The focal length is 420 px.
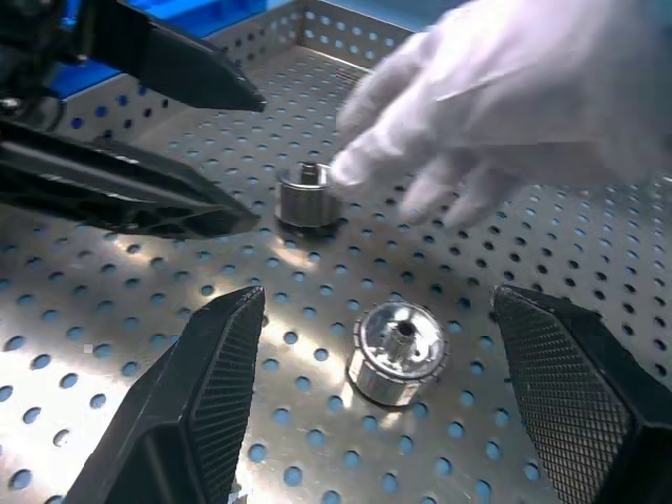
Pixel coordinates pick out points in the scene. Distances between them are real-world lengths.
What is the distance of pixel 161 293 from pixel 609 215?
0.917ft

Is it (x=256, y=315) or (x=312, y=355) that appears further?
(x=312, y=355)

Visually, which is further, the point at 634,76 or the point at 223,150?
the point at 223,150

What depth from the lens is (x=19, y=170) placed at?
103 mm

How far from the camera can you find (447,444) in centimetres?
16.2

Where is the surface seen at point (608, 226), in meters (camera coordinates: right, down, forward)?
(0.177, -0.016, 0.265)

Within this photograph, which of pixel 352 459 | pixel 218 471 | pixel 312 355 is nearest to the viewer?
pixel 218 471

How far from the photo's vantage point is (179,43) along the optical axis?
0.170 meters

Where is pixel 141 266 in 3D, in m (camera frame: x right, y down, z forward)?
(-0.093, 0.007, 0.200)

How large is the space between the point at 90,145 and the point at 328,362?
121 millimetres

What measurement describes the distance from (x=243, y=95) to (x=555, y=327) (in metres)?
0.166

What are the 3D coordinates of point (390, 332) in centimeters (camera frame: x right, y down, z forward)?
(2.3, 3.2, 16.4)

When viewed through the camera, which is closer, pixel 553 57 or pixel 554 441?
pixel 554 441

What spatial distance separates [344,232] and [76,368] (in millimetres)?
141

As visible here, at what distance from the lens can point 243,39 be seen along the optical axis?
1.043 ft

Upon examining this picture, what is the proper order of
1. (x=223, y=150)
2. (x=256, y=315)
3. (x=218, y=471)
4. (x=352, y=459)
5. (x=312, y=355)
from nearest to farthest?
1. (x=218, y=471)
2. (x=256, y=315)
3. (x=352, y=459)
4. (x=312, y=355)
5. (x=223, y=150)

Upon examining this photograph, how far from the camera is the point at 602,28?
4.00 inches

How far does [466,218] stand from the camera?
0.622 ft

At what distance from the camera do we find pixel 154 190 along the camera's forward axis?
116 millimetres

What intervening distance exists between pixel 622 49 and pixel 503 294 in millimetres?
68

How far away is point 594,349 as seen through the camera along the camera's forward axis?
7.0cm

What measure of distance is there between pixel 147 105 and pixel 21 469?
0.211 meters

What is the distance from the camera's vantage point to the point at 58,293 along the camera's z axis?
7.27 inches
